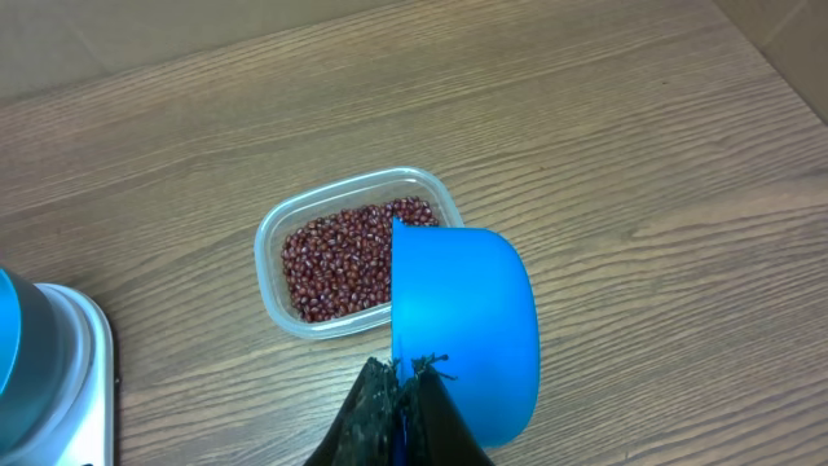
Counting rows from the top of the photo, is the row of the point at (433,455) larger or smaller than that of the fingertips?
Larger

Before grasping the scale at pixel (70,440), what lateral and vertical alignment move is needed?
Left 25.9 cm, down 20.6 cm

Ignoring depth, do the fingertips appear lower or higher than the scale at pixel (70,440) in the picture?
Higher

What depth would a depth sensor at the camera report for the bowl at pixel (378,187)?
35.3 cm

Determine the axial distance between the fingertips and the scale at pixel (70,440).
14.8 cm

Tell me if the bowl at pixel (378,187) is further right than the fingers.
No

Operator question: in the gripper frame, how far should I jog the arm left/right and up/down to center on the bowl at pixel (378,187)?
Left 2.9 cm, down 4.2 cm

